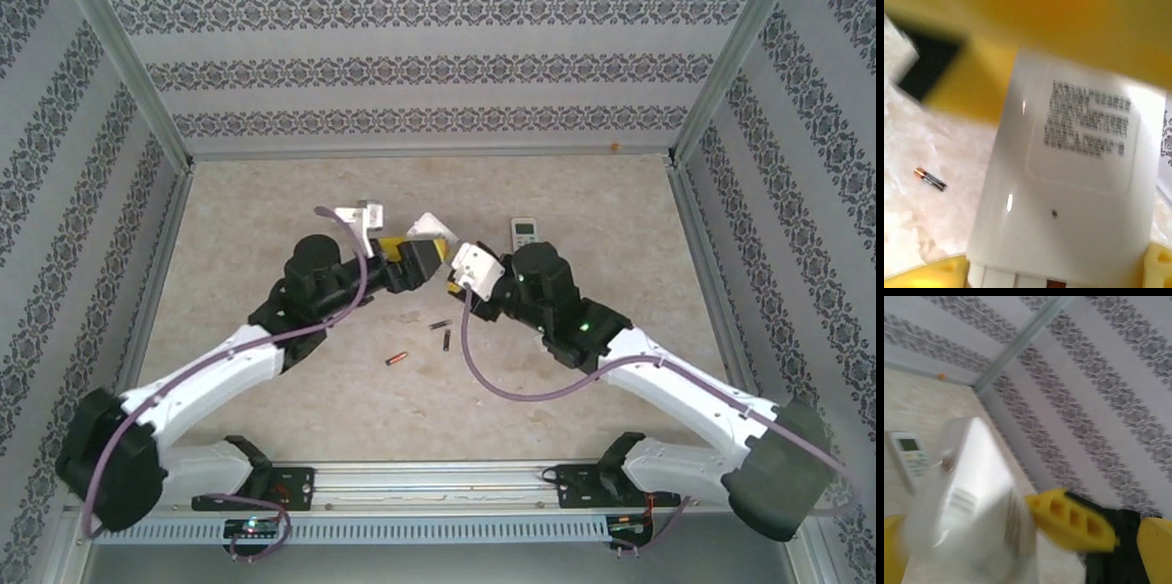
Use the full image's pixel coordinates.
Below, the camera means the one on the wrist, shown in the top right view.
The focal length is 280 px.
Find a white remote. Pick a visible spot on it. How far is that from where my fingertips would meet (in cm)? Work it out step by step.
Where the fingertips would meet: pixel (1030, 262), depth: about 9.3 cm
White remote: pixel (1078, 196), depth: about 7.9 cm
Ahead = object depth - fingertip depth = 7.9 - 9.3 = -1.4 cm
Right of the fingertips: about 1.3 cm
Down from the fingertips: about -2.4 cm
Total distance = sqrt(ahead^2 + right^2 + down^2) = sqrt((-1.4)^2 + 1.3^2 + (-2.4)^2) = 3.1 cm
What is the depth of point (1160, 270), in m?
0.07
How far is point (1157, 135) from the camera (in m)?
0.09
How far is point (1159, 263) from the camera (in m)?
0.07
